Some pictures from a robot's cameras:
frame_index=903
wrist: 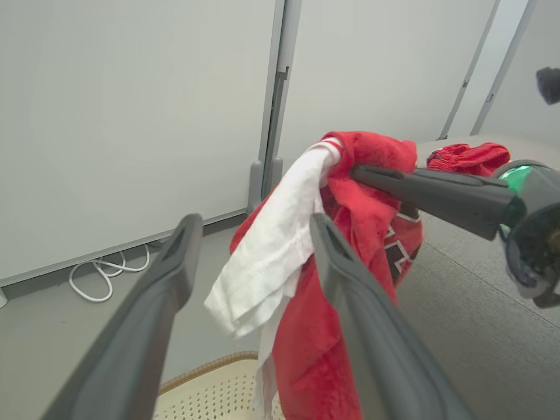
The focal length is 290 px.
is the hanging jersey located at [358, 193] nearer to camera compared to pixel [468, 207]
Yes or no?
no
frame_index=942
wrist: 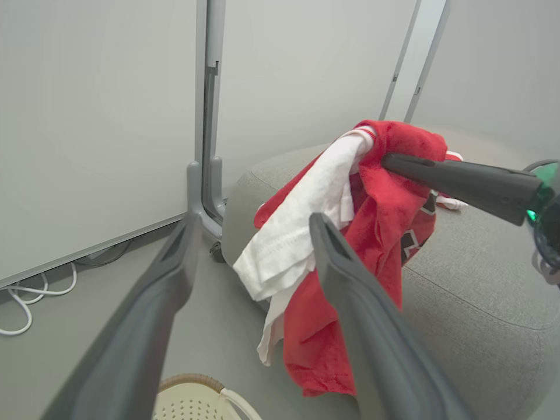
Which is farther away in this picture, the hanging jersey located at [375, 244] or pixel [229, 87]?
pixel [229, 87]
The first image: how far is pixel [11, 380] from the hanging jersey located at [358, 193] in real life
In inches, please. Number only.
27.7
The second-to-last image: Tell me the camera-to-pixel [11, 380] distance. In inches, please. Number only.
18.9
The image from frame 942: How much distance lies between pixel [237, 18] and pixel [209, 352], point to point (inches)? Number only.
30.4
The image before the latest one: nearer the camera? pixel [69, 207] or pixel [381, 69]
pixel [69, 207]
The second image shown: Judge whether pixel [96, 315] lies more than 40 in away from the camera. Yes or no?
no
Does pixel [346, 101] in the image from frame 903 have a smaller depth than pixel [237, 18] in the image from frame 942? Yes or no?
no
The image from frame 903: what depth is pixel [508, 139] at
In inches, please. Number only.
38.6
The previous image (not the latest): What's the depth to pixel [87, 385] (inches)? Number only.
2.0
